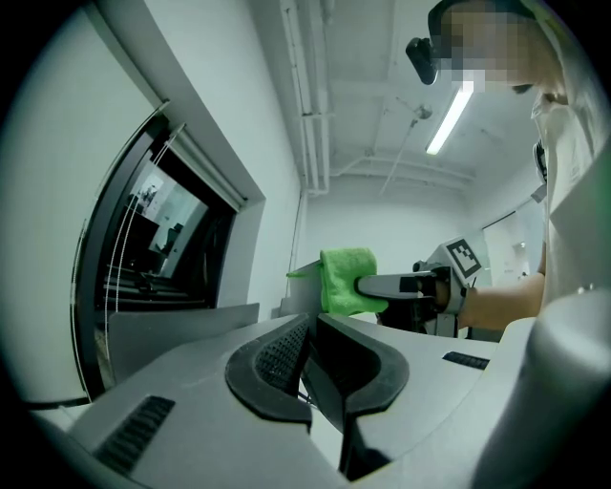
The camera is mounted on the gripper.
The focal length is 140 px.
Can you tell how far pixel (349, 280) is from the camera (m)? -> 0.19 metres
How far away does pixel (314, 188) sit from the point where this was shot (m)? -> 2.34 metres
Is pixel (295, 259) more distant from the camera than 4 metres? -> No
